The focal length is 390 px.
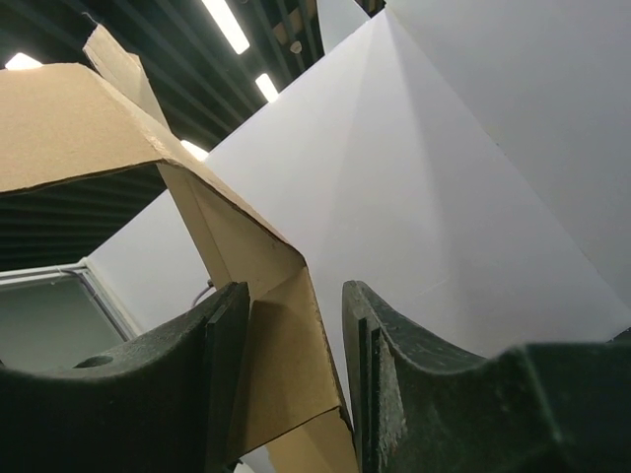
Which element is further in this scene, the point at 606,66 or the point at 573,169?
the point at 573,169

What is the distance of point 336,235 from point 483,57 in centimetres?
49.5

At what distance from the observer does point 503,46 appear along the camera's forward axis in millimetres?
675

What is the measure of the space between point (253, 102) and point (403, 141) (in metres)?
2.964

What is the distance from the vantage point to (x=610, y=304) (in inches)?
35.12

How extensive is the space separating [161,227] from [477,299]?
831 mm

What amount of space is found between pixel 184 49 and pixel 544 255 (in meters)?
2.438

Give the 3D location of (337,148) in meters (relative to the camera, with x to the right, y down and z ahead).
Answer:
(0.053, -0.229, 0.969)

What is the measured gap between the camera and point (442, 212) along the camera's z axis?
0.937 m

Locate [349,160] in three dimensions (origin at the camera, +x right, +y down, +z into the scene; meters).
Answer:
(0.083, -0.199, 0.965)

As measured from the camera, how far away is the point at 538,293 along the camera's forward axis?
2.996 feet

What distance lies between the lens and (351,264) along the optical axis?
3.199 ft

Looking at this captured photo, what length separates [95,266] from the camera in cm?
106.2

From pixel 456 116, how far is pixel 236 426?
3.096 feet

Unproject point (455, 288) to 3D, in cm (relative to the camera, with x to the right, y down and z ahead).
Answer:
(33.7, 11.7, 94.1)

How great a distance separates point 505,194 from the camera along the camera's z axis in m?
0.914

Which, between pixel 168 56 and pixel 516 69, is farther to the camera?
pixel 168 56

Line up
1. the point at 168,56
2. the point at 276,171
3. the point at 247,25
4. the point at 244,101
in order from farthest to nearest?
the point at 244,101 → the point at 247,25 → the point at 168,56 → the point at 276,171

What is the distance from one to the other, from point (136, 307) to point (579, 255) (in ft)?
3.691

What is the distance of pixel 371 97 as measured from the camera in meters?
0.950

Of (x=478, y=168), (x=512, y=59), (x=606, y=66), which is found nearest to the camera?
(x=606, y=66)

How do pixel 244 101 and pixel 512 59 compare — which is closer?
pixel 512 59

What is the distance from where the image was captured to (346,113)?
0.961m
